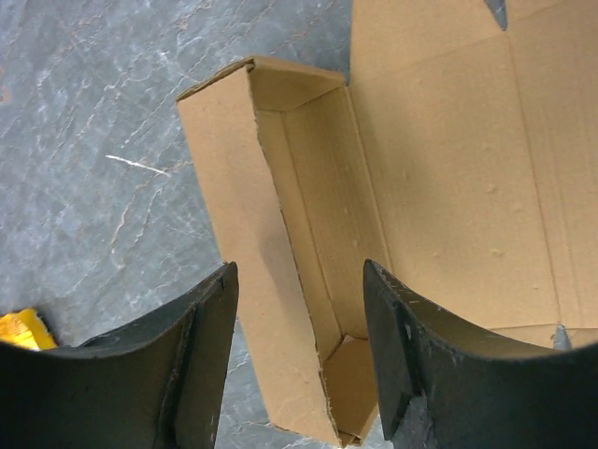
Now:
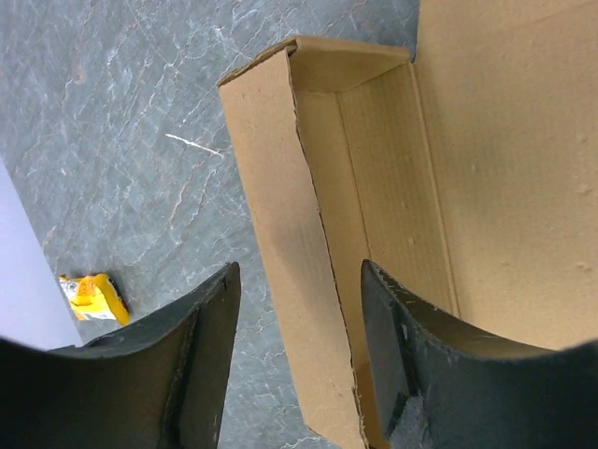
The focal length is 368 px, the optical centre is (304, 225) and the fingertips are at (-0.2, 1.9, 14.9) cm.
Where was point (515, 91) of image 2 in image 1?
[432, 109]
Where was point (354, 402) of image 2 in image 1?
[321, 385]
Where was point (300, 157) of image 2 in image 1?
[261, 161]
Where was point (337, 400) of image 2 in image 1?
[304, 388]
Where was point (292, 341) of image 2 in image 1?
[256, 340]
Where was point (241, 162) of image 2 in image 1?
[200, 171]
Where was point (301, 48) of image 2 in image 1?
[258, 66]
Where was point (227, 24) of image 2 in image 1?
[172, 49]
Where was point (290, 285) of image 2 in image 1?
[253, 284]
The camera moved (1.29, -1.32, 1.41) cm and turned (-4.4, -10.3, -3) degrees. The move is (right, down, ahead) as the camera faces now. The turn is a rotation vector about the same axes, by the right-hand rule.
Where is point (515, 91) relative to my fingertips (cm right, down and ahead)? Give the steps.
Match in image 1: (432, 109)
Lens distortion: small
With the camera's turn undone = (432, 109) rotated by (4.4, 10.3, 3) degrees = (525, 75)
Parallax in y = 75 − 91 = -16 px
Pixels from centre = 75 − 225 = -150 px
Depth = (focal length × move down − pixels from centre × move ahead) / parallax = (368 × (-1.32) − (-150) × 1.41) / (-16) = (-485.76 − (-211.5)) / (-16) = -274.26 / (-16) = 17.1 cm
Right of the camera = (x − centre x) × depth / focal length = (515 − 304) × 17.1 / 368 = 9.8 cm
Down from the camera = (y − centre y) × depth / focal length = (91 − 225) × 17.1 / 368 = -6.2 cm
From the fingertips = (right, down, depth) − fingertips = (9.8, -6.2, 17.1) − (-0.2, 1.9, 14.9) = (10.0, -8.1, 2.2) cm
Between the fingers? no
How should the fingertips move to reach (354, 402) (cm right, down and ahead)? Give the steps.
Match in image 1: (321, 385)
Lens distortion: small
With the camera's turn undone = (321, 385) rotated by (4.4, 10.3, 3) degrees = (379, 358)
Parallax in y = 358 − 402 = -44 px
Pixels from centre = 358 − 225 = 133 px
Depth = (focal length × move down − pixels from centre × move ahead) / parallax = (368 × (-1.32) − 133 × 1.41) / (-44) = (-485.76 − 187.53) / (-44) = -673.29 / (-44) = 15.3 cm
Right of the camera = (x − centre x) × depth / focal length = (354 − 304) × 15.3 / 368 = 2.1 cm
Down from the camera = (y − centre y) × depth / focal length = (402 − 225) × 15.3 / 368 = 7.4 cm
From the fingertips = (right, down, depth) − fingertips = (2.1, 7.4, 15.3) − (-0.2, 1.9, 14.9) = (2.3, 5.5, 0.4) cm
Between the fingers? no
